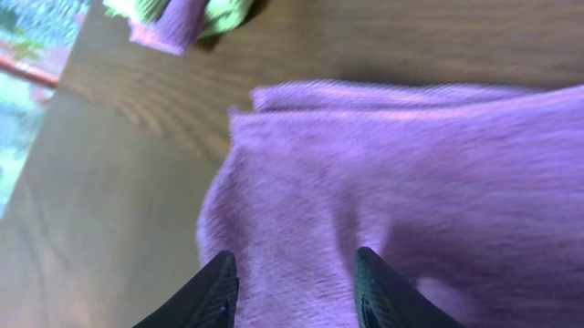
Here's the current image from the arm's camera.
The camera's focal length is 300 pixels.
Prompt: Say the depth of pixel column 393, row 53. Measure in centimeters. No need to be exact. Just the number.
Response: 15

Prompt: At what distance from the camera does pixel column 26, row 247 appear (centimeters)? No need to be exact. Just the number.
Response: 45

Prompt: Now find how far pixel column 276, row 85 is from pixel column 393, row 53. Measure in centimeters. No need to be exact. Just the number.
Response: 8

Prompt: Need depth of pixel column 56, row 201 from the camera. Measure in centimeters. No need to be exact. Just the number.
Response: 42

